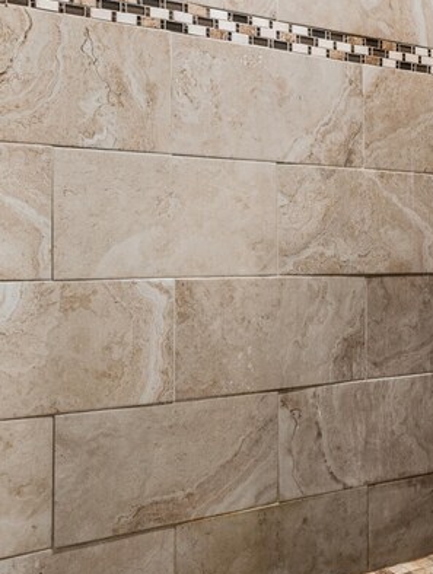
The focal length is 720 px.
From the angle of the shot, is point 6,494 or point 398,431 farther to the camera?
point 398,431

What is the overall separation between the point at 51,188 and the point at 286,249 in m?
0.63

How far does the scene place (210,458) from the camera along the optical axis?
1768 millimetres

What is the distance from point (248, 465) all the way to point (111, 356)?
0.47m

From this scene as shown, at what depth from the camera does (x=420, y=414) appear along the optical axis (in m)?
2.11

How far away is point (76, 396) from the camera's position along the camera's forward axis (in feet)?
5.24

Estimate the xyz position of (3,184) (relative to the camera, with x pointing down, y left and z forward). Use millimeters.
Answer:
(-217, 449, 1482)

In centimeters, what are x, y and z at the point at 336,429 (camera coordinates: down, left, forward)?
(38, -32, 196)

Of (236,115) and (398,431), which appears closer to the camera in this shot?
(236,115)

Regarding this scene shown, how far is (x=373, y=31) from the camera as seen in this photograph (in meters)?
1.96

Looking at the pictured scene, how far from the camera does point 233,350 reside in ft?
5.86

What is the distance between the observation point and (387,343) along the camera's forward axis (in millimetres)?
2035

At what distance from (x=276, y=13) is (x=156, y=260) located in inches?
28.0

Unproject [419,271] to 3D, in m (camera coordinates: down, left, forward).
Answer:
(-0.05, -0.58, 2.08)

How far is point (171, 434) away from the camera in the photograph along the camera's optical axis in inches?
67.4

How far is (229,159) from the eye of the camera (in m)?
1.74

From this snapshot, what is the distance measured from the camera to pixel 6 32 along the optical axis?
147cm

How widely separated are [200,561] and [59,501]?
403 millimetres

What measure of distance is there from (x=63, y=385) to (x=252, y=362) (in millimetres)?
489

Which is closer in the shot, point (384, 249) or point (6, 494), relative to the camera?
point (6, 494)

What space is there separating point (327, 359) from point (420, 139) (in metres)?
0.69
